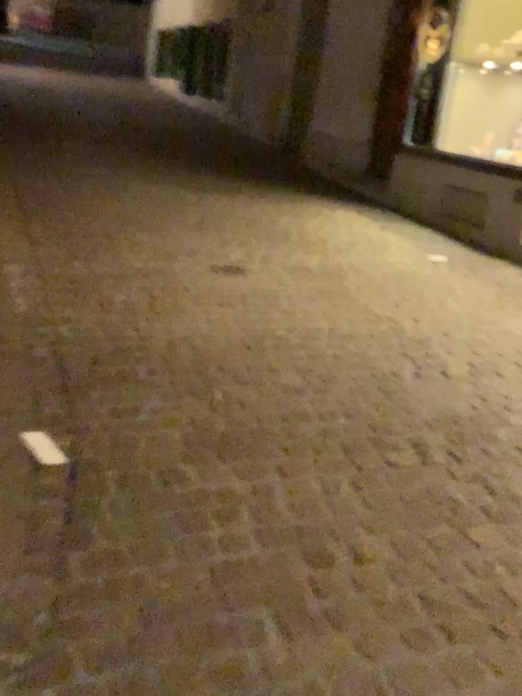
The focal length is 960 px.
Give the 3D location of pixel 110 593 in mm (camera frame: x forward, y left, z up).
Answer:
(2107, 324, -527)

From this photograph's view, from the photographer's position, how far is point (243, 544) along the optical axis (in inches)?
91.5

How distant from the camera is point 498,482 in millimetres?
2706

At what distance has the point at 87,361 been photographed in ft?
10.7

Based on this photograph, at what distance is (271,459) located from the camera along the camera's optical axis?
8.98 feet

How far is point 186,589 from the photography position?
2142 mm

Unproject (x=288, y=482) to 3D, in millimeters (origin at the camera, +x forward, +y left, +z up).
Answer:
(2626, -76, -363)

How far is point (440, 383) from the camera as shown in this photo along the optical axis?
3.39m

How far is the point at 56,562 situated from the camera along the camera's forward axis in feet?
7.19

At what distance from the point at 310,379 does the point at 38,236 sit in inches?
77.8

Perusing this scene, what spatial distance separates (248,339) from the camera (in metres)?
3.65

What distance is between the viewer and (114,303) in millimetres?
3886

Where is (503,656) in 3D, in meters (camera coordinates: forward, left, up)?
(1.98, -0.49, -0.63)
